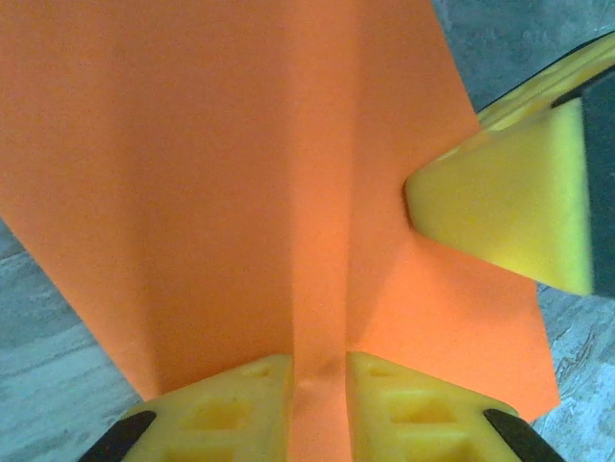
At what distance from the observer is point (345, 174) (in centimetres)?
9.4

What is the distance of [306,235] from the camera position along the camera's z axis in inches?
3.57

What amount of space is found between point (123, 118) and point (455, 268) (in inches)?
3.86

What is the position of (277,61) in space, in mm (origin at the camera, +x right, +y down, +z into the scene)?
(-8, -38, 84)

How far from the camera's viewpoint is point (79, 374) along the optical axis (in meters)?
0.074

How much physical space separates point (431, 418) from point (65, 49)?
0.094 meters

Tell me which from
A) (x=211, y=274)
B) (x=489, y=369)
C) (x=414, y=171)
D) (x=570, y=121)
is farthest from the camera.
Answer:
(x=489, y=369)

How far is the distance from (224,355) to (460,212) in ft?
0.201

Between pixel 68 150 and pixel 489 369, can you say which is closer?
pixel 68 150

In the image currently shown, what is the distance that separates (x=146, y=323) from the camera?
76 mm

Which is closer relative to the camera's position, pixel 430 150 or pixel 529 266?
pixel 529 266

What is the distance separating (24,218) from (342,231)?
0.214 ft

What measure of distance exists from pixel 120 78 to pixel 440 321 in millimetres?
104

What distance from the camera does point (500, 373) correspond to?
0.134 meters

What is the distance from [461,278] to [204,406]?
0.280ft

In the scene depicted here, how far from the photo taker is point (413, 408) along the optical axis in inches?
2.80

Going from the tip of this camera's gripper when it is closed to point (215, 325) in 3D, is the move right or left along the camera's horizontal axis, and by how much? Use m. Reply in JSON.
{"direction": "left", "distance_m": 0.023}

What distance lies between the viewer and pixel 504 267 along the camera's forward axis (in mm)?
77

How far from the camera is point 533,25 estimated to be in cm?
13.7

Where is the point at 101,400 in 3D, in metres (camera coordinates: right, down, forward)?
(-0.043, 0.035, 0.076)

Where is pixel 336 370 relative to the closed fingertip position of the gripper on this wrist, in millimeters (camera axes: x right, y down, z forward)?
(5, 1, 6)

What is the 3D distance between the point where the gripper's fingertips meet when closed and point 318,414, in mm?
14

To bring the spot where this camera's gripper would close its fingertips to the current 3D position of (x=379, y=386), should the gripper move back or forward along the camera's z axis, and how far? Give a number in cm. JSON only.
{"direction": "back", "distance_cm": 2.1}

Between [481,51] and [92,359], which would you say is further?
[481,51]

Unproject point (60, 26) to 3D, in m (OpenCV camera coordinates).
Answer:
(-0.044, -0.036, 0.065)

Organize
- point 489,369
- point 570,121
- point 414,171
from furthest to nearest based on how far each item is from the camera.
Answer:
point 489,369, point 414,171, point 570,121

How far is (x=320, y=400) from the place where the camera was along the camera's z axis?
98mm
